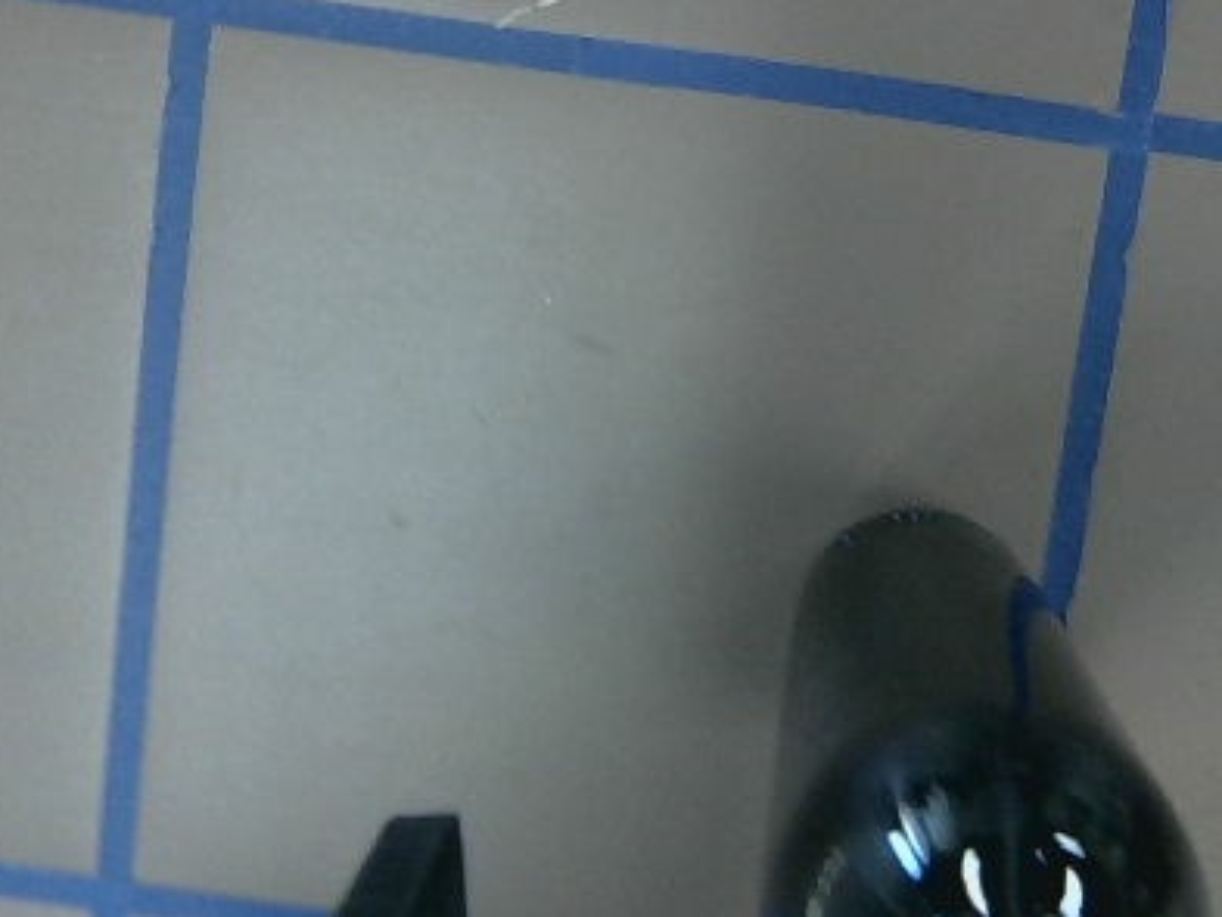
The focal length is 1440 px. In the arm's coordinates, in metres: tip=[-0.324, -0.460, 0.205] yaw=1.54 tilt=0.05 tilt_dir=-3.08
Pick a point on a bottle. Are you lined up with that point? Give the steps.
Bottle: at (984, 884)
Spot straight below the gripper: (841, 497)
Offset right in the picture: about 0.015 m
Offset up in the picture: about -0.026 m
Picture right, in the arm's axes = (cos(yaw), sin(yaw)) = (cos(1.54), sin(1.54)) = (0.031, 1.000)
Picture up, in the arm's axes = (-sin(yaw), cos(yaw)) = (-1.000, 0.031)
Move = offset right * picture right + offset up * picture up = 0.015 * (0.031, 1.000) + (-0.026) * (-1.000, 0.031) = (0.026, 0.014) m
New position = tip + move = (-0.324, -0.460) + (0.026, 0.014) = (-0.298, -0.446) m
Distance to move = sqrt(0.026^2 + 0.014^2) = 0.030 m
Lined up (within 0.02 m)? 0.030 >= 0.02, so no
